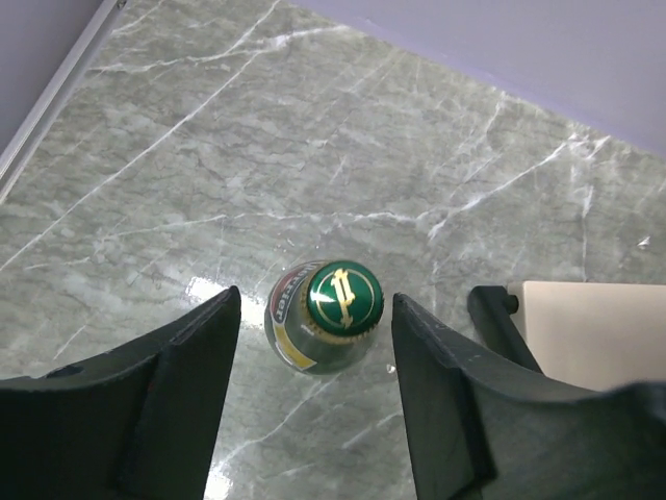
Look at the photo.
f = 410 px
Which one is closer up, the surface at (x=387, y=82) or the surface at (x=164, y=381)?
the surface at (x=164, y=381)
Which one is closer up, the surface at (x=214, y=335) or the surface at (x=523, y=126)?
the surface at (x=214, y=335)
From the camera, how far is the surface at (x=74, y=221)?
0.311 m
Tell me the distance between the surface at (x=214, y=335) and the surface at (x=523, y=126).
0.356 m
